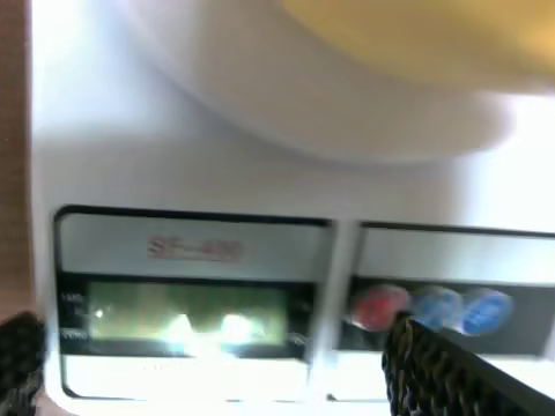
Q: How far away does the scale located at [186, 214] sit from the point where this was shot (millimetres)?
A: about 89 mm
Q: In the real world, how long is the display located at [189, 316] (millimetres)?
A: about 51 mm
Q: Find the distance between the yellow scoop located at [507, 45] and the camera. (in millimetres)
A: about 80 mm
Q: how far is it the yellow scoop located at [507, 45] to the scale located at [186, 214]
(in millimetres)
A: about 80 mm
